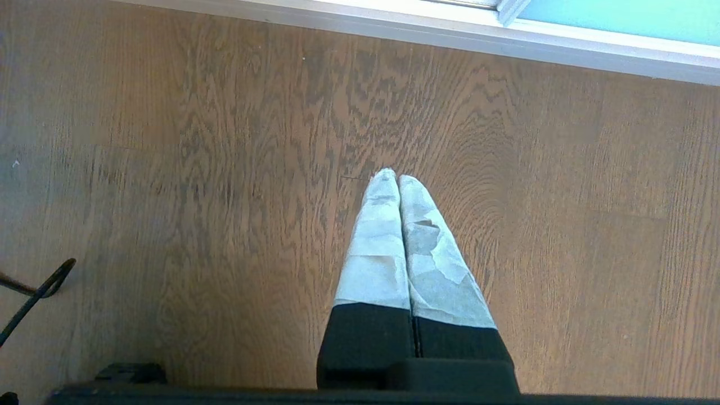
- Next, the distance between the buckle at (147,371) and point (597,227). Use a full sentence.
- I can't tell, because I don't see any buckle.
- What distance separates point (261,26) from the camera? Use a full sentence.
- The photo places point (261,26) at a depth of 557 mm.
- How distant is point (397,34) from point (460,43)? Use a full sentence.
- Point (460,43) and point (397,34) sit about 97 mm from each other.
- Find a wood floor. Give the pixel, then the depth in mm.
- (169,169), 565 mm
